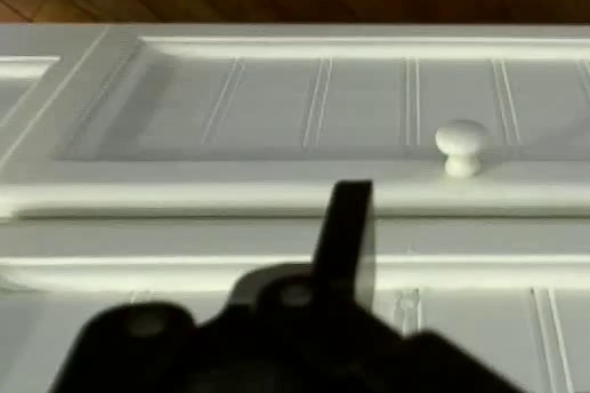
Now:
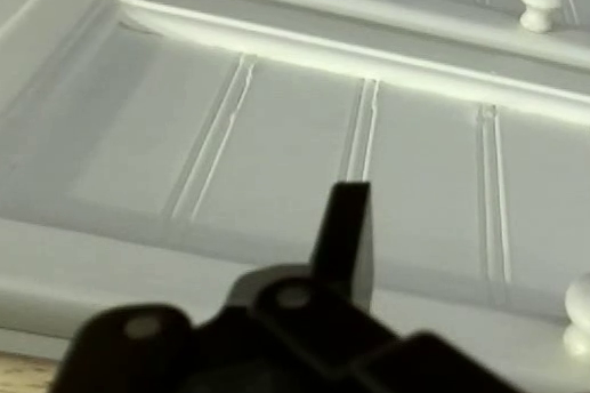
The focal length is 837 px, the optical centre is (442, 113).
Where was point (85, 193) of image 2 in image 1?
out of view
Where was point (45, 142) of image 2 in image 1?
out of view
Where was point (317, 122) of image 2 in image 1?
hidden
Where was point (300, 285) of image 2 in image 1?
on the gripper
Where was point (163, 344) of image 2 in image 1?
on the gripper
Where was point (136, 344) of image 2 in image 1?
on the gripper
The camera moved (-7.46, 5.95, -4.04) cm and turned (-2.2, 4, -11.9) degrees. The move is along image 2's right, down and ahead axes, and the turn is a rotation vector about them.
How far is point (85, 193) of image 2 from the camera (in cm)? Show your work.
Same point in image 1: out of view, so can't triangulate
Depth by eye ~ 28.9 cm
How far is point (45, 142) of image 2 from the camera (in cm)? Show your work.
Same point in image 1: out of view, so can't triangulate
Depth by eye ~ 30.6 cm
